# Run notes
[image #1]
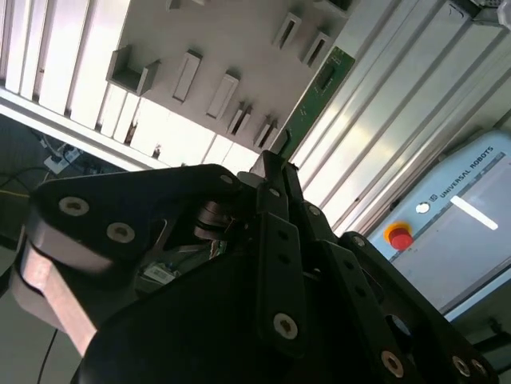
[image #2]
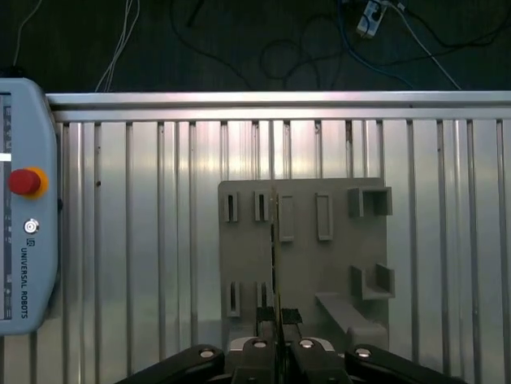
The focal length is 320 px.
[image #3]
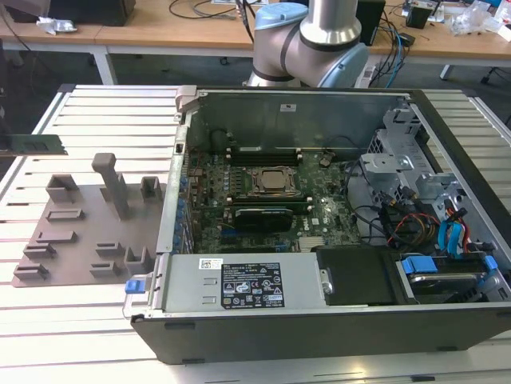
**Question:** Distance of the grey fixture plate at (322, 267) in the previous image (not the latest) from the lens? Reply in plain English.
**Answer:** The grey fixture plate at (322, 267) in the previous image (not the latest) lies at roughly 0.39 m from the camera.

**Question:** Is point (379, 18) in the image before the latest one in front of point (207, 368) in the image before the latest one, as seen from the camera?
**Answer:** nope

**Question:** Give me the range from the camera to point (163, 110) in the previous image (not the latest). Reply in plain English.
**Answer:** The camera depth at point (163, 110) in the previous image (not the latest) is 0.41 m.

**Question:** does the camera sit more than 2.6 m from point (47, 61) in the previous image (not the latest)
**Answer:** nope

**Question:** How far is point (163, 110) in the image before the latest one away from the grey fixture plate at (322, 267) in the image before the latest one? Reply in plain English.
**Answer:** The 3D distance between point (163, 110) in the image before the latest one and the grey fixture plate at (322, 267) in the image before the latest one comes to 0.28 m.

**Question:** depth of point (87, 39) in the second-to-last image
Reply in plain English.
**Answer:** The estimated depth of point (87, 39) in the second-to-last image from the camera is 1.27 m.

